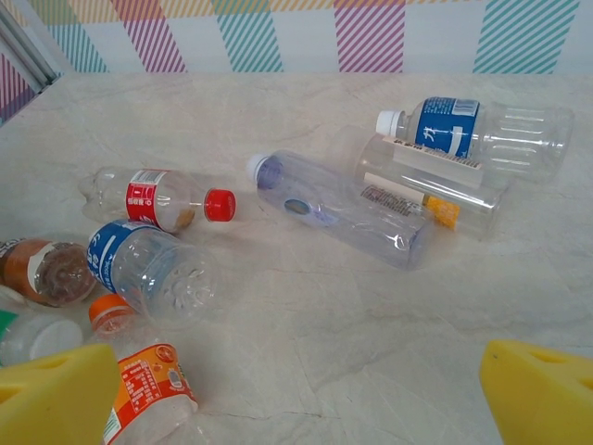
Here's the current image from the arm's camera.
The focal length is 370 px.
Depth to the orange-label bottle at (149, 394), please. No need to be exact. 22 centimeters
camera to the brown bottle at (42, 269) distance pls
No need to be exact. 30 centimeters
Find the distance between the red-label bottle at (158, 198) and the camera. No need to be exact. 33 centimeters
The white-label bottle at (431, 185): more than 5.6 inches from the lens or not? yes
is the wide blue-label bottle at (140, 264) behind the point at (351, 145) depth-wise no
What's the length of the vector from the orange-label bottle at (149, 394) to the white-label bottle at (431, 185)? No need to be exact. 25 centimeters
